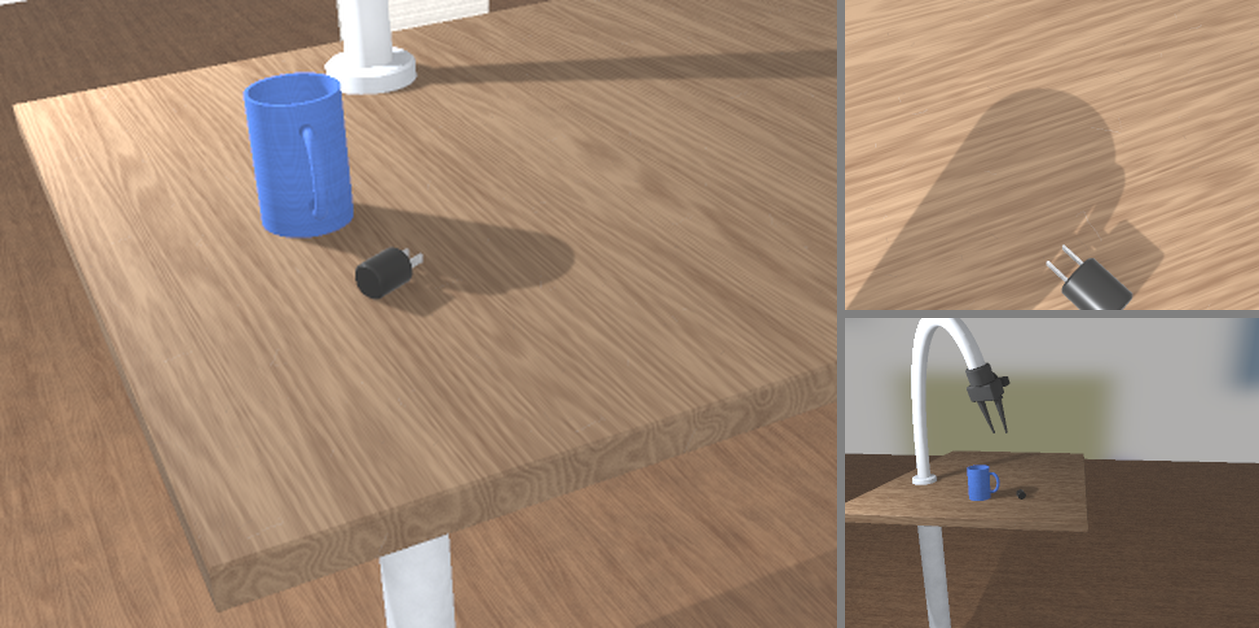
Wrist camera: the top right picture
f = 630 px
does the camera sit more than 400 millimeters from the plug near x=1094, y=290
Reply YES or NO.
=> NO.
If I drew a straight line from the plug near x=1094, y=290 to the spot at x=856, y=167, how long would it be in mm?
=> ~163 millimeters
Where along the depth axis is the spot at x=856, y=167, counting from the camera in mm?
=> 389 millimeters, roughly.
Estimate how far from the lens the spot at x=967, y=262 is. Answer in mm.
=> 365 millimeters.
